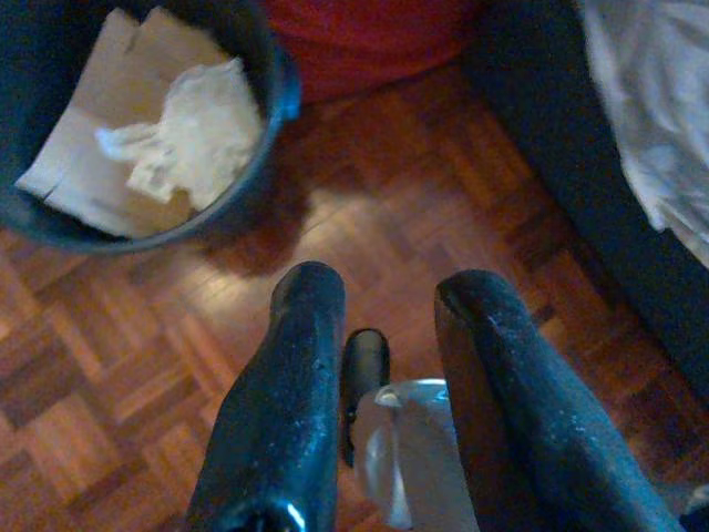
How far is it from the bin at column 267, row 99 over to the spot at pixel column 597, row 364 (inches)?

24.1 in.

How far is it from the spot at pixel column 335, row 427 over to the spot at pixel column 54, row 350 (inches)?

29.3 in.

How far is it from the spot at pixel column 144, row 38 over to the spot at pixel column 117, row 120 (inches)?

3.8 in.

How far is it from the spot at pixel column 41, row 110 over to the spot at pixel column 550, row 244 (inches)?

27.3 in.

